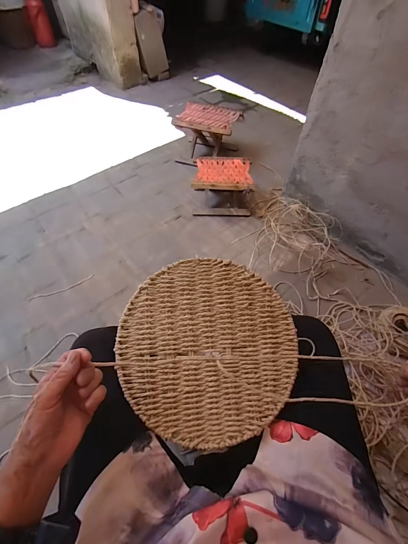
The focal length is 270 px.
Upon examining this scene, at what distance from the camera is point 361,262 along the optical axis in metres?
1.244

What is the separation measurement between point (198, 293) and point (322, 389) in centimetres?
24.2

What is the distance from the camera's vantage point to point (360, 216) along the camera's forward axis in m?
1.173

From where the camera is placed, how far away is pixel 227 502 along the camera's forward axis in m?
0.255

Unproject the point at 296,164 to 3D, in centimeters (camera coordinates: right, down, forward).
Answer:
(43.1, -50.1, 127.3)

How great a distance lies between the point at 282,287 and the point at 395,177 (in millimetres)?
565

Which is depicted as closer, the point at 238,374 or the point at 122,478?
the point at 122,478

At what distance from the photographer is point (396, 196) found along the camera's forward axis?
1.008 metres

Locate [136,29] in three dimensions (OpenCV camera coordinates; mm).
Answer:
(-511, -1837, 2075)

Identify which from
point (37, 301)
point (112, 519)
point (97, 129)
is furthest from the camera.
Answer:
point (97, 129)

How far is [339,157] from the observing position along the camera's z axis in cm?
110.2

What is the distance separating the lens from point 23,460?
27.3 cm

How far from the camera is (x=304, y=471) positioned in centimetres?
36.1

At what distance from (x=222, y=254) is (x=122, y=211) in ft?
1.866

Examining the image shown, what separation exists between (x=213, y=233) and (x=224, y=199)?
0.232m

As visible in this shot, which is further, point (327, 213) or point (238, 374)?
point (327, 213)

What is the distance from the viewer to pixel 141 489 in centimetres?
34.3

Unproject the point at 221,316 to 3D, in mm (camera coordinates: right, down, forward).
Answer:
(29, 72, 444)

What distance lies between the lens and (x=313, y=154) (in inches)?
46.58

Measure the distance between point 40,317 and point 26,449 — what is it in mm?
864

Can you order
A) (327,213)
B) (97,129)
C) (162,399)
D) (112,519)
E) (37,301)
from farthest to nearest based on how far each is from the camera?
(97,129) → (327,213) → (37,301) → (162,399) → (112,519)

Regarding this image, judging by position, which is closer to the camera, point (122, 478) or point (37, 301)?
point (122, 478)

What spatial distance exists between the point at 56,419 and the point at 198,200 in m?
1.263
